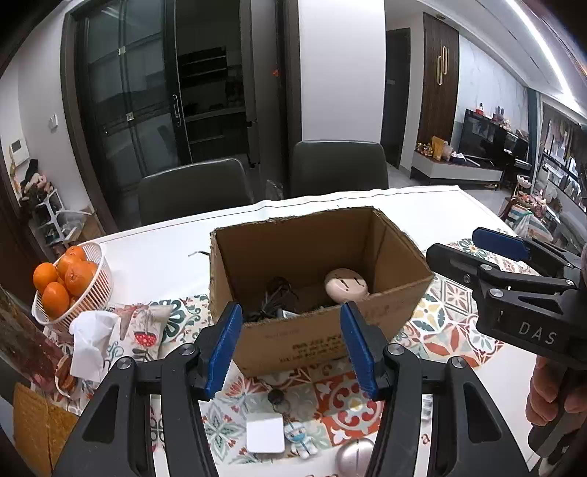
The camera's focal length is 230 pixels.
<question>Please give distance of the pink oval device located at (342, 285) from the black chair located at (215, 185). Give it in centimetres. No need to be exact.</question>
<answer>49</answer>
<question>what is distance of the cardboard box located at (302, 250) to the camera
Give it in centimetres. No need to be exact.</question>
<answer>33</answer>
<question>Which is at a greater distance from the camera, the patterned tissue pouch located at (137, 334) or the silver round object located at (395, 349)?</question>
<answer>patterned tissue pouch</answer>
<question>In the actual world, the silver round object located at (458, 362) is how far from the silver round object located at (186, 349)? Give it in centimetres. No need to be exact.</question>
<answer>10</answer>
